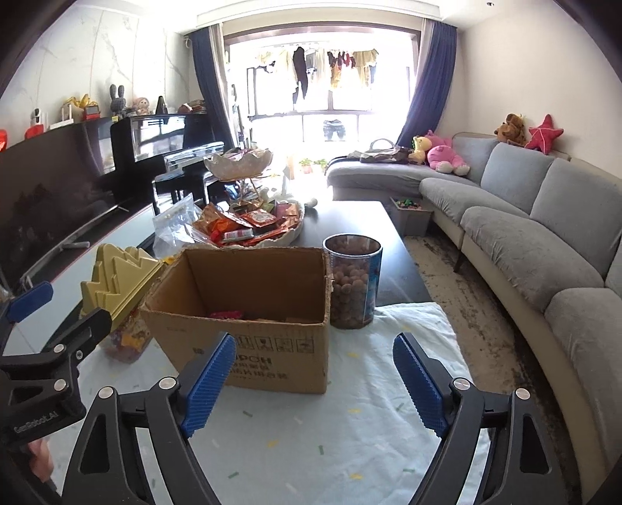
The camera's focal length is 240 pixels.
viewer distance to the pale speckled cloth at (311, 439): 24.2 centimeters
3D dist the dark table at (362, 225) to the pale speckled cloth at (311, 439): 67.6 centimeters
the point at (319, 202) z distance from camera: 101.5 centimeters
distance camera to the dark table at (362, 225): 79.4 centimeters
